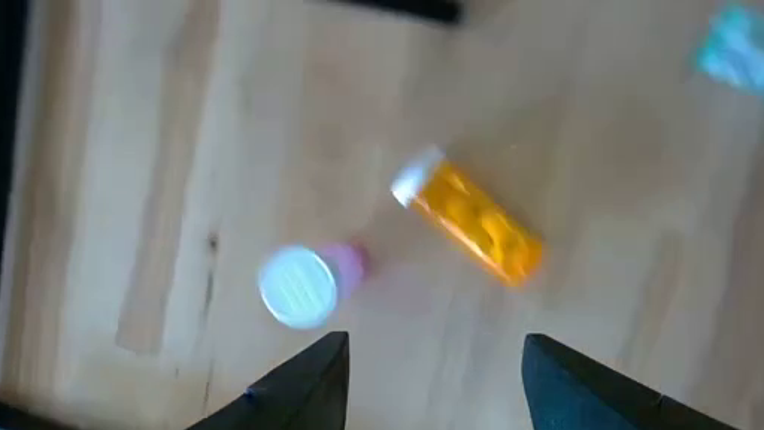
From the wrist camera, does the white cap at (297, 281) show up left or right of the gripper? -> left
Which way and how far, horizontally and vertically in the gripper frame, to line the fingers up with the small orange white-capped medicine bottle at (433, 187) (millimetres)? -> 3 millimetres right, 21 millimetres up
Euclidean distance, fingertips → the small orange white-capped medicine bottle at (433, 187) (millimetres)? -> 104 millimetres
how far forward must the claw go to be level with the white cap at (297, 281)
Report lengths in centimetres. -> 5.4 centimetres
